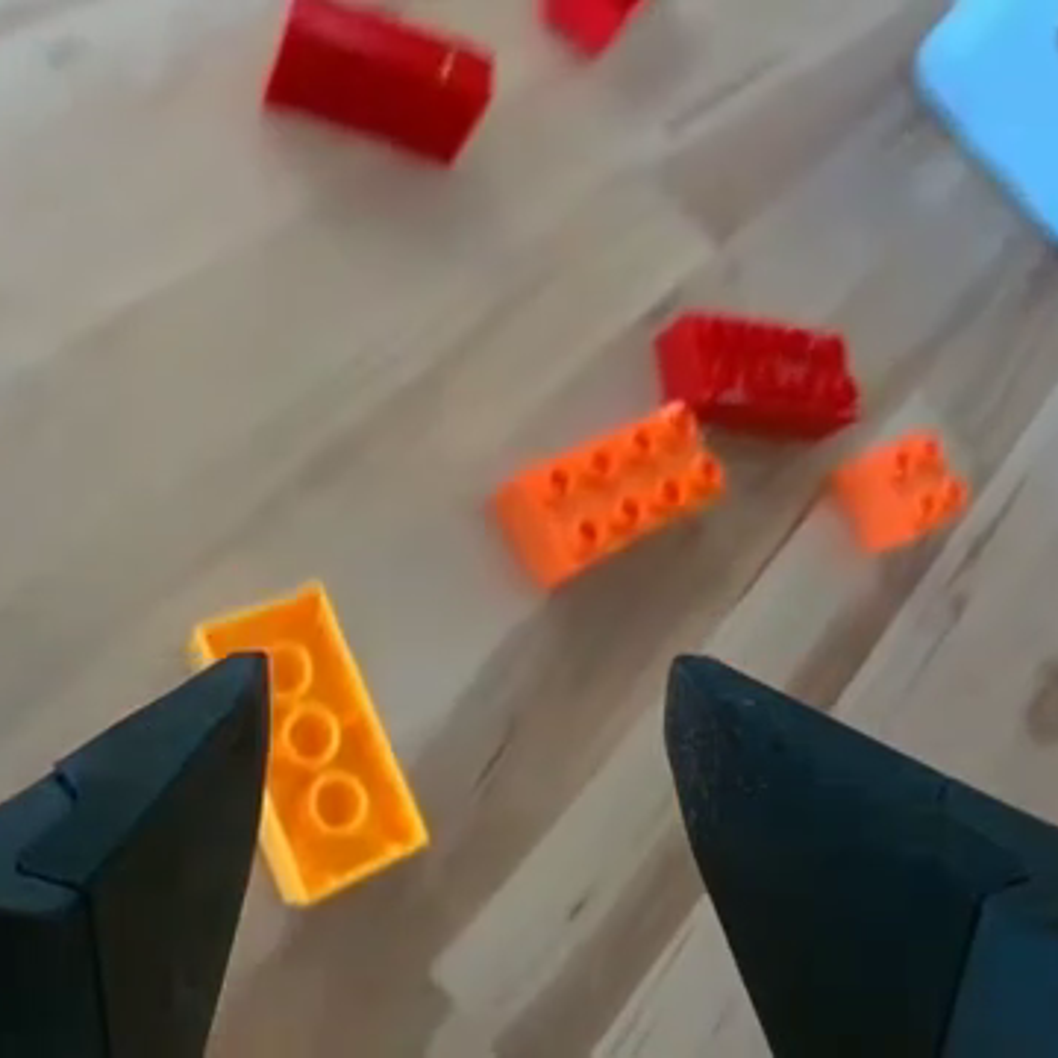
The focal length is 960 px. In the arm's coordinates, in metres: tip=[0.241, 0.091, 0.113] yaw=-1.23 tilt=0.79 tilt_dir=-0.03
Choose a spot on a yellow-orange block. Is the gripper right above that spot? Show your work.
Yellow-orange block: pixel (307, 739)
Spot straight below the gripper: (254, 809)
Error right in the picture ≈ 0.008 m
Error up in the picture ≈ 0.014 m
Picture right, in the arm's axes = (cos(yaw), sin(yaw)) = (cos(-1.23), sin(-1.23)) = (0.334, -0.942)
Picture up, in the arm's axes = (-sin(yaw), cos(yaw)) = (0.942, 0.334)
Move = error right · picture right + error up · picture up = 0.008 · (0.334, -0.942) + 0.014 · (0.942, 0.334) = (0.016, -0.003) m
Goal = tip + move = (0.241, 0.091) + (0.016, -0.003) = (0.257, 0.088) m
Distance to move = √(0.016² + (-0.003)²) = 0.016 m
Lined up (within 0.02 m)? 0.016 < 0.02, so yes
